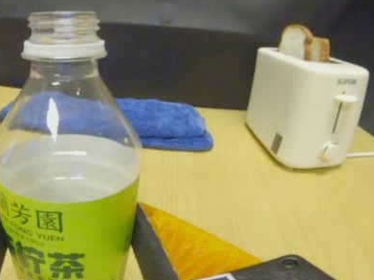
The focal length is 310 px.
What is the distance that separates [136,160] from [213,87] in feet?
1.62

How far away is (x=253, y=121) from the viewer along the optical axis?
1.700 ft

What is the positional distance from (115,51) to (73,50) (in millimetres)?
510

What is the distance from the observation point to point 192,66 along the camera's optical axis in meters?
0.57

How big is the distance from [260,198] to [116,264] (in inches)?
9.60

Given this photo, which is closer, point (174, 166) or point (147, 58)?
point (174, 166)

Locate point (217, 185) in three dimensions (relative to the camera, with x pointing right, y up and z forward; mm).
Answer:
(38, -61, 356)

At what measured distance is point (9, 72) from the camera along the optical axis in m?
0.61

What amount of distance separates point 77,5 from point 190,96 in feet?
1.02

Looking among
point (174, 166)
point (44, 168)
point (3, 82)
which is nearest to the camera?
point (44, 168)

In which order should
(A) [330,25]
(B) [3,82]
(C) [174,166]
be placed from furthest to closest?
(B) [3,82] > (A) [330,25] > (C) [174,166]

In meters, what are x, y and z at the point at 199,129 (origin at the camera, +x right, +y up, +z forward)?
(0.018, 0.016, 0.442)

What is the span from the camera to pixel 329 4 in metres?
0.49

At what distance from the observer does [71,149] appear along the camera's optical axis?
0.305ft

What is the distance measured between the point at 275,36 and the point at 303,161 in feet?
0.89

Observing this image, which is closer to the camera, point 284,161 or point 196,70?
point 284,161

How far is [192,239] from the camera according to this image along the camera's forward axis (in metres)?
0.12

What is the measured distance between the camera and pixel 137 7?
0.52 m

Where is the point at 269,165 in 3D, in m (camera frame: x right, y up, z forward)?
(0.116, -0.044, 0.417)

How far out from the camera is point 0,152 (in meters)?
0.09

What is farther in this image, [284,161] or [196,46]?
[196,46]

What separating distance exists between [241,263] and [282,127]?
0.34m

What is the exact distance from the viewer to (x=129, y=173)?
107 mm
